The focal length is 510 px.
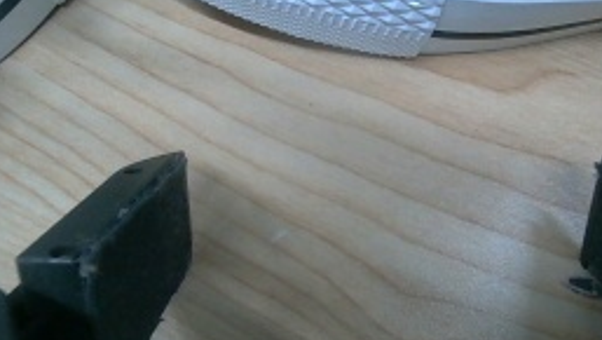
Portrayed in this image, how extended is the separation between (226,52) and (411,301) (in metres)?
0.074

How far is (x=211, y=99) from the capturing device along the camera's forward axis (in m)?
0.122

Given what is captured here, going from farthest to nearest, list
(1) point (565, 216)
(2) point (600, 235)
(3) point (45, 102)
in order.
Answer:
(3) point (45, 102), (1) point (565, 216), (2) point (600, 235)

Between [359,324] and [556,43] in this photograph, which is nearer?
[359,324]

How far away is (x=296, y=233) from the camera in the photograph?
0.348ft

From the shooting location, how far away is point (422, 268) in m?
0.101

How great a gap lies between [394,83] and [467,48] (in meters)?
0.019

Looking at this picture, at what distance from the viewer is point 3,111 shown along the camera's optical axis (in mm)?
125

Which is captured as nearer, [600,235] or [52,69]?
[600,235]

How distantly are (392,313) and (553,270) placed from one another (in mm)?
34

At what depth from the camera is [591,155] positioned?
0.109 meters

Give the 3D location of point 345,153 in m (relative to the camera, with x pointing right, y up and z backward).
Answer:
(0.010, 0.004, -0.114)

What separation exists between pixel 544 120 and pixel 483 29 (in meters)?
0.026

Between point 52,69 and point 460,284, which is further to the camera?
point 52,69

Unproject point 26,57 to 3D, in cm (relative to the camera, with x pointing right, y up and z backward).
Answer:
(-6.9, 2.8, -13.2)

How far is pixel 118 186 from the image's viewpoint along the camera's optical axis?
0.078 metres

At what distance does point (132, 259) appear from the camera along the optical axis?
2.79 inches

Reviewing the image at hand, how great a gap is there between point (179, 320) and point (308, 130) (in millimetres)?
48

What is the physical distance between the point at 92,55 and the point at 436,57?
8.6 centimetres

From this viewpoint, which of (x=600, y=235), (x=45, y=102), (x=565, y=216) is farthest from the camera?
(x=45, y=102)

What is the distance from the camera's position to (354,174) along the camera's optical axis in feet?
0.364

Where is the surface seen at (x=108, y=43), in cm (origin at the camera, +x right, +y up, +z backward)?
(-4.9, 3.2, -13.3)

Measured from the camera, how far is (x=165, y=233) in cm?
8.1
